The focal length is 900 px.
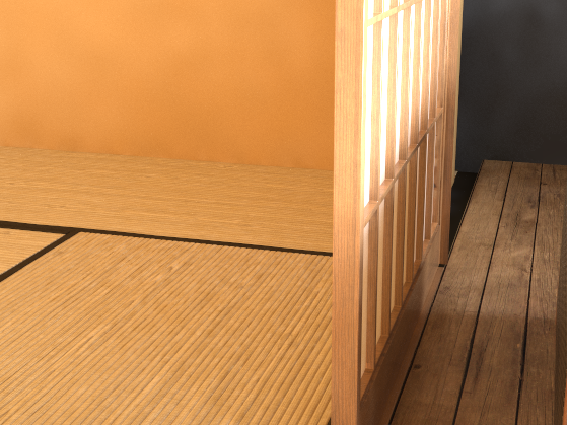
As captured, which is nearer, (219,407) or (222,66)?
(219,407)

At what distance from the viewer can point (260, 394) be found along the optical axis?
168cm

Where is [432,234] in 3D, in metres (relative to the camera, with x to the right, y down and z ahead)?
(0.36, 0.05, 2.15)

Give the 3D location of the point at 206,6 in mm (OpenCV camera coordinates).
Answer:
(-268, -719, 3136)

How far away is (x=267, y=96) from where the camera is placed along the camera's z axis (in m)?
3.17

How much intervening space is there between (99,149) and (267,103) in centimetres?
70

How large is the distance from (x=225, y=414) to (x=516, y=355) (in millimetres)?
610

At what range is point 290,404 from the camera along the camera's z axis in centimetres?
164

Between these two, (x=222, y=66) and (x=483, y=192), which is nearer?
(x=483, y=192)

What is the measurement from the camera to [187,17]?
10.4 ft

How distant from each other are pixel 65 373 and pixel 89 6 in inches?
72.8

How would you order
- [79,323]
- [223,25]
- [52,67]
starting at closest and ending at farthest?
[79,323], [223,25], [52,67]

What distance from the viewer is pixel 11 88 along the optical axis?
3.46 meters

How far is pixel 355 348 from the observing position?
4.37ft

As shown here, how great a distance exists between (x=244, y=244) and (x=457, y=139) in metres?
1.21

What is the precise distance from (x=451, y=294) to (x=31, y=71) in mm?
2002

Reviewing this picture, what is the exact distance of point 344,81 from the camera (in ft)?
3.99

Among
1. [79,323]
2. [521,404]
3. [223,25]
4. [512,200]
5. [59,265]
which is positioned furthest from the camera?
[223,25]

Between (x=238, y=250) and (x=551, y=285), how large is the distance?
0.81 metres

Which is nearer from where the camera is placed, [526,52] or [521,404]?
[521,404]

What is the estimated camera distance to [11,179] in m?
3.09

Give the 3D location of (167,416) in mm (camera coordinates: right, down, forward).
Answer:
(-203, 359, 1618)

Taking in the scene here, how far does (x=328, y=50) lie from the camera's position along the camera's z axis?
10.0 ft
